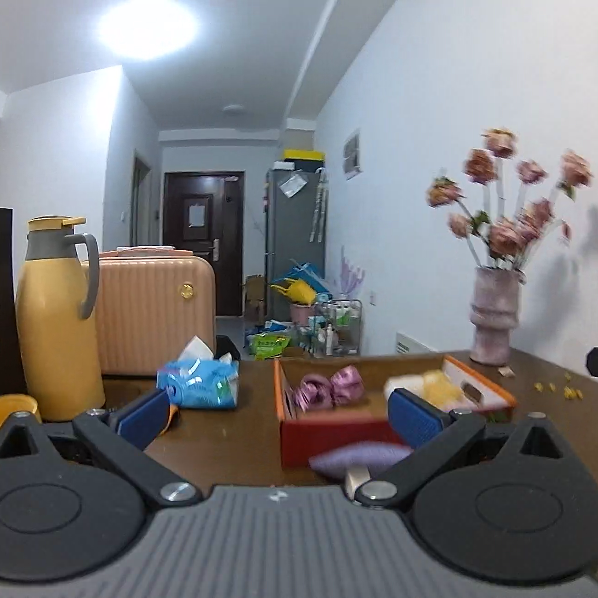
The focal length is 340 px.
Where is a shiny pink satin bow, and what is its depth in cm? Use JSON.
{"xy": [330, 391], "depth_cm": 54.1}
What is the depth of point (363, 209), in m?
2.252
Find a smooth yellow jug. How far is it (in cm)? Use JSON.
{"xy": [53, 327], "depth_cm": 41.9}
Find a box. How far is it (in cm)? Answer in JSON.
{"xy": [330, 442], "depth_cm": 37.3}
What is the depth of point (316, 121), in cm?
348.3
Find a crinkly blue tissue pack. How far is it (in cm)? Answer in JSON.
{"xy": [198, 384], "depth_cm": 52.4}
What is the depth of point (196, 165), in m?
4.586
